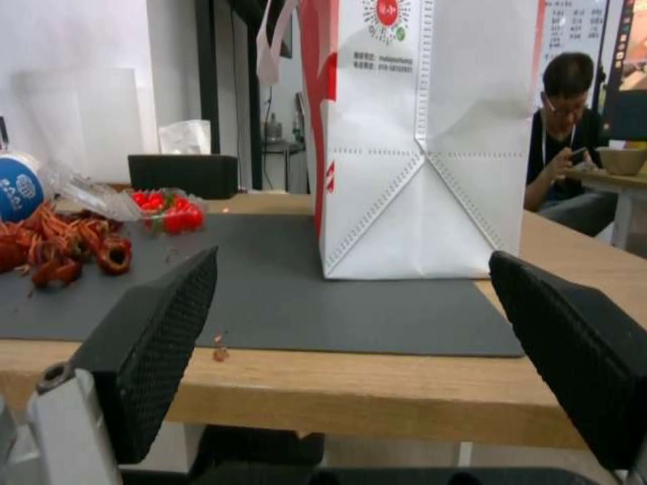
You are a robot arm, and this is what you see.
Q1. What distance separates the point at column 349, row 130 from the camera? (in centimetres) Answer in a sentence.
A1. The z-distance from the camera to the point at column 349, row 130 is 30.5 cm.

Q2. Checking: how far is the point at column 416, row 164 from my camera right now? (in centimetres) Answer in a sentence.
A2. The depth at the point at column 416, row 164 is 31.5 cm.

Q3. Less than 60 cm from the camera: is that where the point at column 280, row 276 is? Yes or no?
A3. yes

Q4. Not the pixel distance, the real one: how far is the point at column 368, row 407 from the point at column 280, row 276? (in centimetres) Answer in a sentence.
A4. The point at column 368, row 407 and the point at column 280, row 276 sit about 17.7 cm from each other.

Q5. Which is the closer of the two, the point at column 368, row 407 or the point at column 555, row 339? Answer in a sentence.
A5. Between the point at column 368, row 407 and the point at column 555, row 339, the one closer to the camera is the point at column 555, row 339.

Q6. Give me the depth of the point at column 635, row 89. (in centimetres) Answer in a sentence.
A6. In camera coordinates, the point at column 635, row 89 has a depth of 104.2 cm.

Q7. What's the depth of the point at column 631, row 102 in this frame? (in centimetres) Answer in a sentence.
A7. The point at column 631, row 102 sits 104.9 cm from the camera.

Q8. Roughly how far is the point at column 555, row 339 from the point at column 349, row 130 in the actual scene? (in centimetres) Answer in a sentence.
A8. Measured in 3D, the distance from the point at column 555, row 339 to the point at column 349, row 130 is 24.3 cm.

